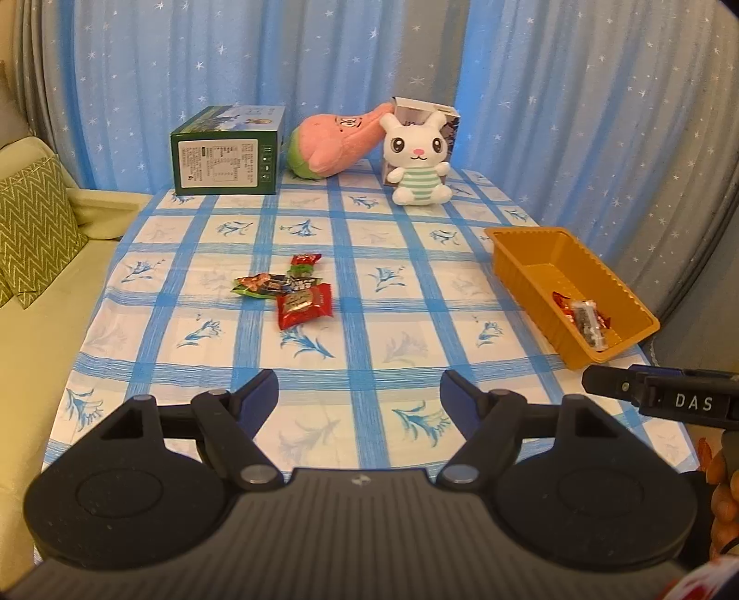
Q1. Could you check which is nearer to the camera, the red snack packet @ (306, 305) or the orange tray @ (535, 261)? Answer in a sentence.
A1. In the comparison between the red snack packet @ (306, 305) and the orange tray @ (535, 261), the closer to the camera is the red snack packet.

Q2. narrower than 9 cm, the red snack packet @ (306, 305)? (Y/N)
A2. Y

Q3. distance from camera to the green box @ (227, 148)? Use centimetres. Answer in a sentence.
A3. The green box @ (227, 148) lies at roughly 55.0 cm from the camera.

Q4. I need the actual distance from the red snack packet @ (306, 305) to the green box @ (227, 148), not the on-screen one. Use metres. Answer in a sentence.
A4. Between the red snack packet @ (306, 305) and the green box @ (227, 148), the distance is 0.367 m.

